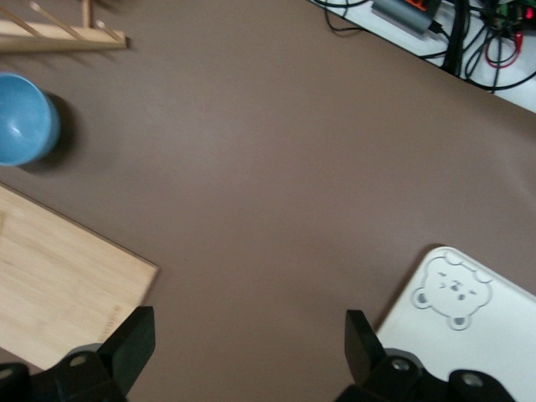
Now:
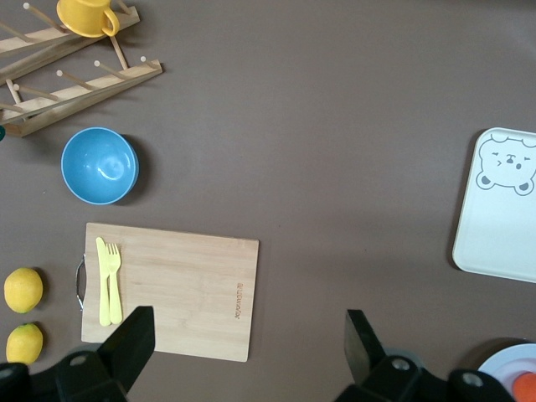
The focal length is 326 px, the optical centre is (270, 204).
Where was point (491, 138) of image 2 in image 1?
[443, 256]
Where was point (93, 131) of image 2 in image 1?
[17, 80]
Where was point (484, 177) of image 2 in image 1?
[421, 295]
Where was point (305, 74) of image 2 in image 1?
[275, 110]
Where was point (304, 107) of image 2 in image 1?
[261, 145]
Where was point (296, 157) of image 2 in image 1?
[231, 194]
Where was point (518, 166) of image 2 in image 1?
[461, 297]
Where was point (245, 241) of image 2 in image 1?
[141, 263]
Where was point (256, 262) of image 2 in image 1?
[144, 290]
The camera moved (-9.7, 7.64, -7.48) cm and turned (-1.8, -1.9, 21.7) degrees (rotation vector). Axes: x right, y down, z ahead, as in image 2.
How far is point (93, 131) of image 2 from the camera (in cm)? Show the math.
Same point in image 1: (17, 80)
Lens distortion: small
With the camera's turn undone = (17, 80) rotated by (1.8, 1.9, -21.7) degrees = (3, 171)
Parallax in x = 3 - 93 = -90 px
Pixels from centre = 3 - 270 = -267 px
Depth = (focal length * move right - pixels from centre * move ahead) / parallax = (326 * (-9.7) - (-267) * (-7.48)) / (-90) = (-3162.2 - 1997.16) / (-90) = -5159.36 / (-90) = 57.3 cm
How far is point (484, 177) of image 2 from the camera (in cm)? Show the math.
Same point in image 1: (421, 295)
Lens distortion: small
With the camera's turn undone = (421, 295) rotated by (1.8, 1.9, -21.7) degrees = (455, 221)
Parallax in y = 221 - 177 = 44 px
Pixels from centre = 221 - 204 = 17 px
Depth = (focal length * move down - pixels from centre * move ahead) / parallax = (326 * 7.64 - 17 * (-7.48)) / 44 = (2490.64 - (-127.16)) / 44 = 2617.8 / 44 = 59.5 cm
